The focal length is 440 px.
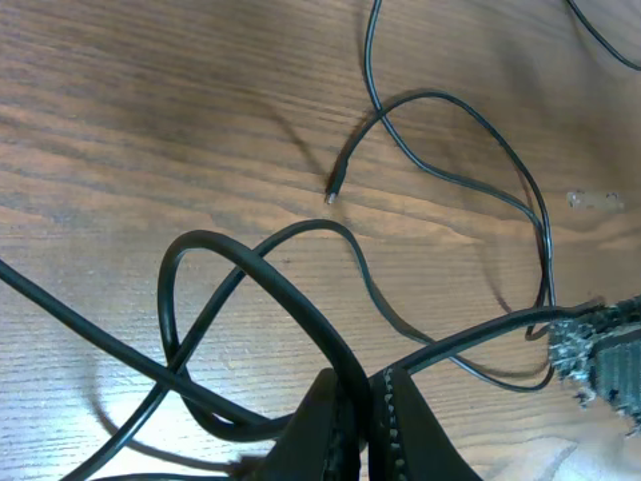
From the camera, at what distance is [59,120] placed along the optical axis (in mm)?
244

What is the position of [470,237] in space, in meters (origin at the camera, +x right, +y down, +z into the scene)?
(0.120, -0.003, 0.336)

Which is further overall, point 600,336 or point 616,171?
point 616,171

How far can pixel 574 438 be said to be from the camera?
370 mm

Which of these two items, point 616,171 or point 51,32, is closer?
point 51,32

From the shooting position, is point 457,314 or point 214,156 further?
point 457,314

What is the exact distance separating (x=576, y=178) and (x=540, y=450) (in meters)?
0.246

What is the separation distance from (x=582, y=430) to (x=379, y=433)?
40.2cm

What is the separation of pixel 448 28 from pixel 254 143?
18.7cm

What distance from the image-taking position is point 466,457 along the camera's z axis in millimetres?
328

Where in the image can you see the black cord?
(546, 254)

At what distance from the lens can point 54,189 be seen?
0.242 metres

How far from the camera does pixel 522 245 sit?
0.354m

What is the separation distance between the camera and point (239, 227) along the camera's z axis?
274mm

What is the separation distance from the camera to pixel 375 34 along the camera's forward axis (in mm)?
312

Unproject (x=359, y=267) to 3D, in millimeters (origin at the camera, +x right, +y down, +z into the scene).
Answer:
(28, 19, 301)

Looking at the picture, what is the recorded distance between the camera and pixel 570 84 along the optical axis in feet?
1.253

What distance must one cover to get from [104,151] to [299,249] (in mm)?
124
